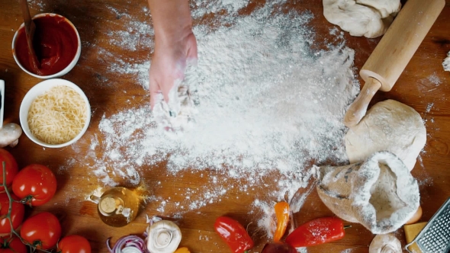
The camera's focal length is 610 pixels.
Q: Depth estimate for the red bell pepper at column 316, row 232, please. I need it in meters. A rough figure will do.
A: 1.02 meters
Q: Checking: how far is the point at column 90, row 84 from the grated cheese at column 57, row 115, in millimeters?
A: 87 millimeters
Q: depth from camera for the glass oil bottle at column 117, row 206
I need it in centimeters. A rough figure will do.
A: 98 centimeters
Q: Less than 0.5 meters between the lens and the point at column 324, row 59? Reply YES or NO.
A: NO
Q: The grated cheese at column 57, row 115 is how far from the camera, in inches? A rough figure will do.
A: 40 inches
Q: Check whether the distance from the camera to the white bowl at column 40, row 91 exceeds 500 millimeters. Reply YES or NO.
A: YES
